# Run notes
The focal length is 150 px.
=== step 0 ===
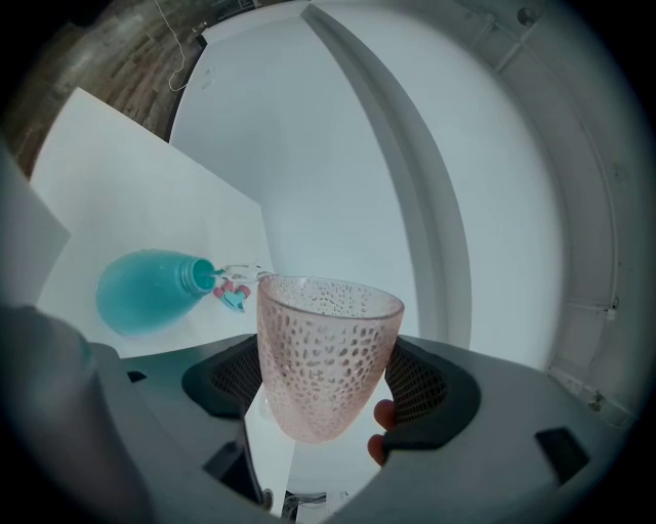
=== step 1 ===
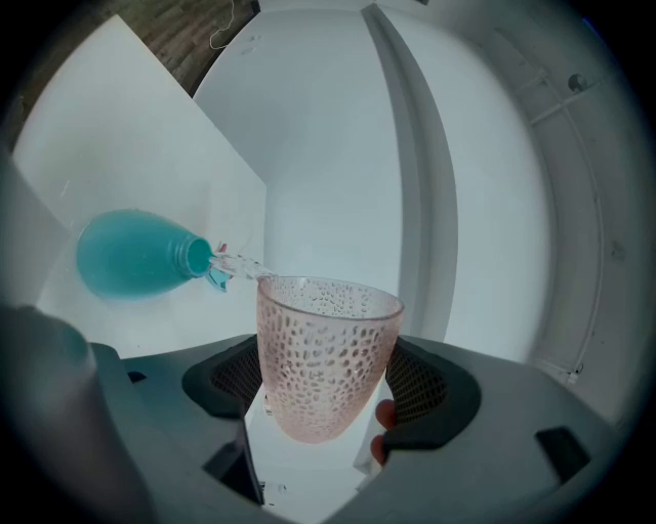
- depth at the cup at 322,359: 5.3 cm
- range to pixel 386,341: 6.1 cm
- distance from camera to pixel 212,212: 26.1 cm
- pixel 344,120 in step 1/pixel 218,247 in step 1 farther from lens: pixel 344,120 in step 1
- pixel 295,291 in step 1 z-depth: 9.7 cm
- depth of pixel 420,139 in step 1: 58.5 cm
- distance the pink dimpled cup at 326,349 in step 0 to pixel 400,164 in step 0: 76.8 cm
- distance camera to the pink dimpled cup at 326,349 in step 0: 5.6 cm
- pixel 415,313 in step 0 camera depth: 59.8 cm
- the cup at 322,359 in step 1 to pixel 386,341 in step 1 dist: 2.9 cm
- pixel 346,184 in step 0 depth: 59.6 cm
